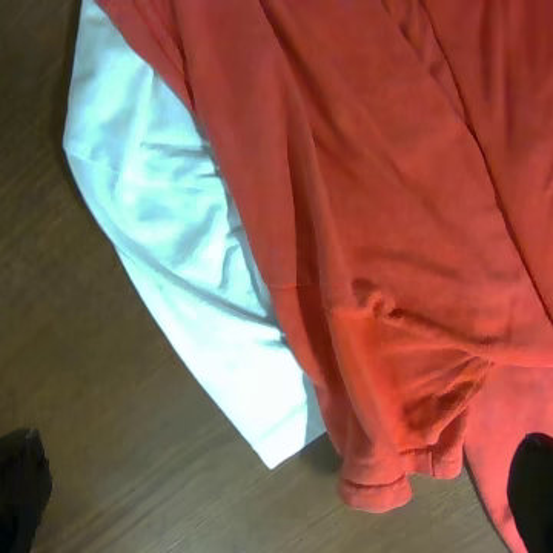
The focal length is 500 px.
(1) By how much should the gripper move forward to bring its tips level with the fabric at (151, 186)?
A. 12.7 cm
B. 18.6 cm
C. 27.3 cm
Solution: B.
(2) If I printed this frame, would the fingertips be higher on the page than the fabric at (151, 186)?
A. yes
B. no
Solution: B.
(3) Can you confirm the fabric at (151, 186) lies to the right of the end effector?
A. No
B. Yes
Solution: A.
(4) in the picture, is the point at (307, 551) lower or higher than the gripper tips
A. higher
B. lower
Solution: B.
